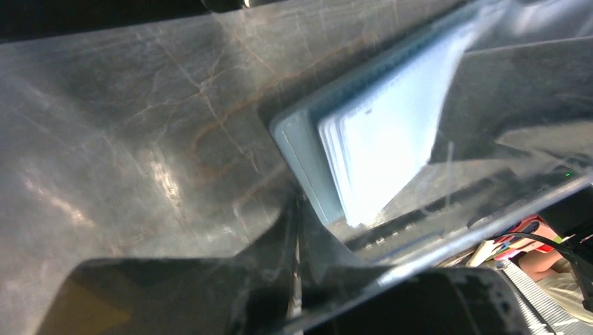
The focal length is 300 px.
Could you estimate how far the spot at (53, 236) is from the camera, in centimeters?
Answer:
9.6 centimeters.
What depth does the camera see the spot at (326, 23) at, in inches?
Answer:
3.1 inches.
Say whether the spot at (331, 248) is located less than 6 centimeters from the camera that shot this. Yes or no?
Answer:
No.
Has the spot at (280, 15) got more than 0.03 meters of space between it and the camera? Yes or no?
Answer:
Yes.
